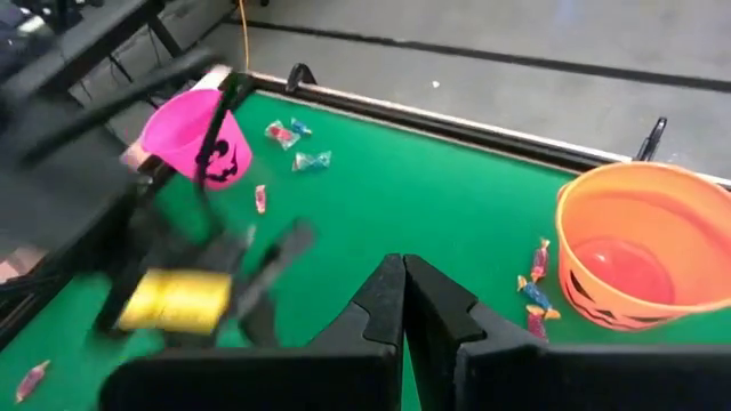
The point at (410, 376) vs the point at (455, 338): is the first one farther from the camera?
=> Yes.
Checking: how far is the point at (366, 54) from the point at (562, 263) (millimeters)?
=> 2250 millimetres.
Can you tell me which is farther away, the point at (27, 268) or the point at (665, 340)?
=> The point at (27, 268).
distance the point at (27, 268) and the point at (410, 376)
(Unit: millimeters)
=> 712 millimetres.
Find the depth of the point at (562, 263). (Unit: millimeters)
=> 370 millimetres.
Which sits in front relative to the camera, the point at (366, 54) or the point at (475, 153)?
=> The point at (475, 153).
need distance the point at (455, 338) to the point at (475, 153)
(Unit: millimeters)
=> 526 millimetres.
